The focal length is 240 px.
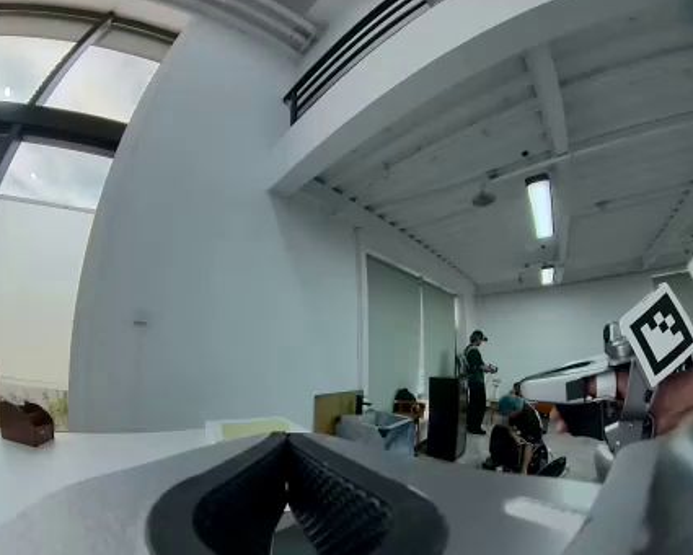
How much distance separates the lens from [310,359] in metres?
1.934

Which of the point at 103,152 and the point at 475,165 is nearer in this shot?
the point at 103,152

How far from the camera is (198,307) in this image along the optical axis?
133.4 centimetres

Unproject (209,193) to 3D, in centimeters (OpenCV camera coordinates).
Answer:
(-94.7, -64.1, 157.0)

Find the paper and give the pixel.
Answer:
(253,430)

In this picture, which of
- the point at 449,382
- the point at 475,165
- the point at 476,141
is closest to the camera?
the point at 476,141

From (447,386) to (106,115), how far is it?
14.887ft

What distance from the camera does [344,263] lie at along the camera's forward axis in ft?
8.324

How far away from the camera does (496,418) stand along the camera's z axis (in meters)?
4.397

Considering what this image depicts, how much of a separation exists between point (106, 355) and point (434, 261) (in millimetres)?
4332

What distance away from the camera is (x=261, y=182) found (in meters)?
1.958

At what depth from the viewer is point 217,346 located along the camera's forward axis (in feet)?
4.503

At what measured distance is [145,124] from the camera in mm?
1279

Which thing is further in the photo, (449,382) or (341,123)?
(449,382)

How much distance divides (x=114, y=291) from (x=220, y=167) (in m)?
1.213

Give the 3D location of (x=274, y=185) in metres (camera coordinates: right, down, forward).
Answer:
(-0.556, -0.770, 1.931)

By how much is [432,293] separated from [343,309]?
2796 millimetres

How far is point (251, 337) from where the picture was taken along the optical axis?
5.181 ft
